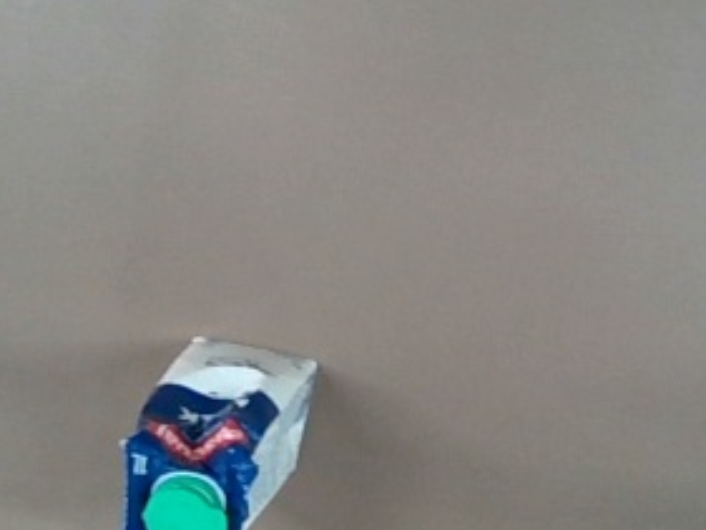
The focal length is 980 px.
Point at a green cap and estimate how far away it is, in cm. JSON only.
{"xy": [187, 526], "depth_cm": 39.7}
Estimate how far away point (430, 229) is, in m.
0.567
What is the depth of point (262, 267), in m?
0.574
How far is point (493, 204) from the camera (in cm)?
56.3
